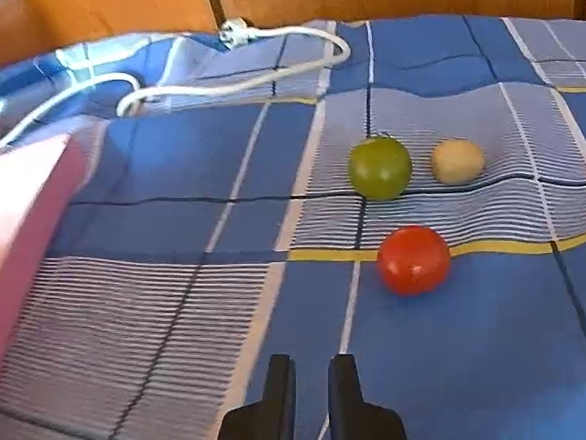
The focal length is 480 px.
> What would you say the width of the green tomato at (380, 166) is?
It's about 3.3 centimetres across.
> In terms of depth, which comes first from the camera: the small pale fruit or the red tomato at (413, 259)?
The red tomato is nearer the lens.
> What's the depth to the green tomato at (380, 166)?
Close to 23.1 centimetres.
